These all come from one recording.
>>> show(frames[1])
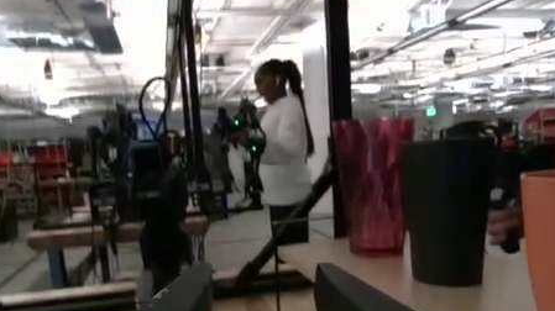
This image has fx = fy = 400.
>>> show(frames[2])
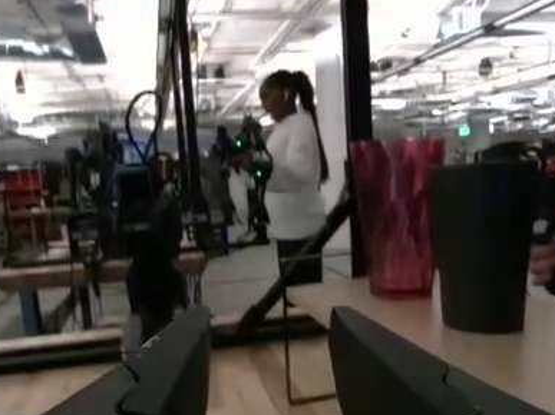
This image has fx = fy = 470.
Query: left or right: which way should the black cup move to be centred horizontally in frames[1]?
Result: Left
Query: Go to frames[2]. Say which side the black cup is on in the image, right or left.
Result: Right
